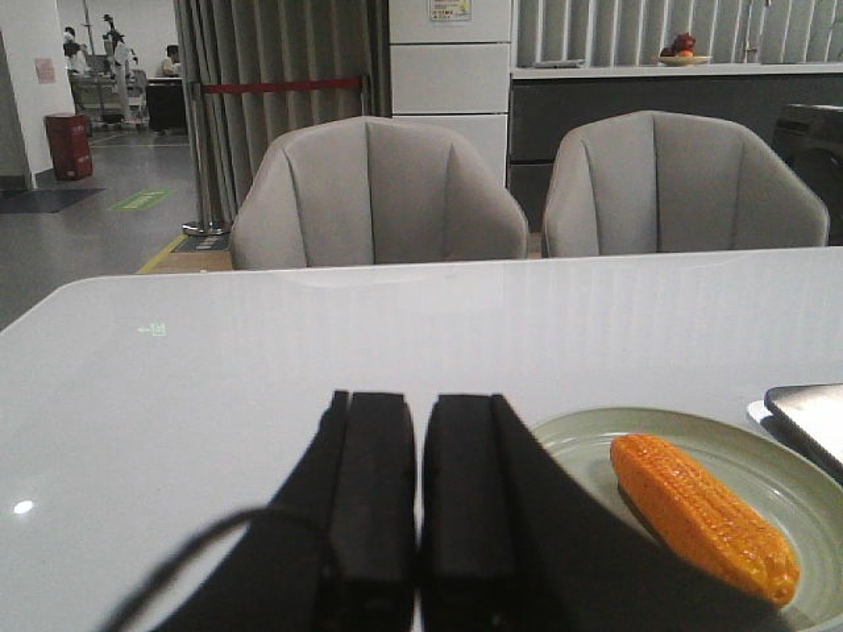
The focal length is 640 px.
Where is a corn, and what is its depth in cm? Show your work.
Position in the image: (704, 520)
Edges: (612, 445), (792, 596)
Size in the image = sqrt((792 - 612)^2 + (596 - 445)^2) = 235 px
True size: about 12.5 cm
Distance from the camera = focal length * true size / size in the image = 640 * 12.5 / 235 = 34.0 cm
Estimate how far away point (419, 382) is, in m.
0.566
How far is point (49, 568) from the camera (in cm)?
36.7
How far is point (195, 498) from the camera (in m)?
0.424
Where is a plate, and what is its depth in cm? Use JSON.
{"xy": [792, 493], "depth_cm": 39.0}
